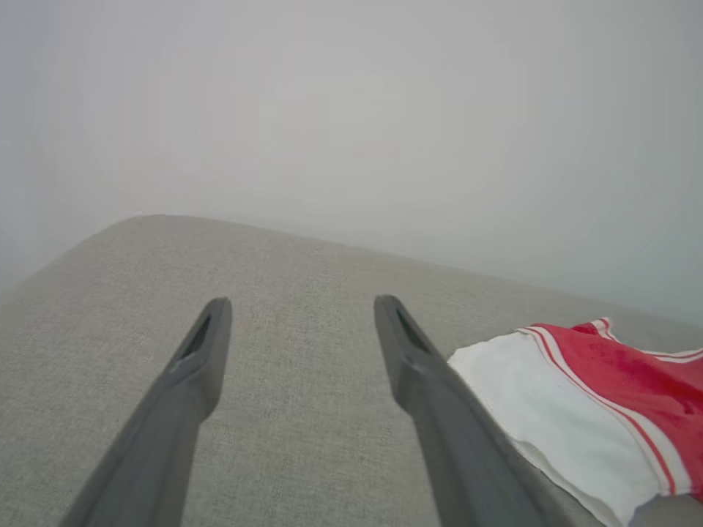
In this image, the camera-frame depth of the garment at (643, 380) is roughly 310 millimetres.
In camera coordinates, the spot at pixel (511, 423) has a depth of 260 millimetres.
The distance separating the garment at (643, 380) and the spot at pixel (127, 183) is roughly 721 millimetres.
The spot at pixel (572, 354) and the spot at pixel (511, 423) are 106 millimetres apart.
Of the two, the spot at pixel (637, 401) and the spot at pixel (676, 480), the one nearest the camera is the spot at pixel (676, 480).
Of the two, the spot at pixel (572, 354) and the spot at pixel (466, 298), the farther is the spot at pixel (466, 298).
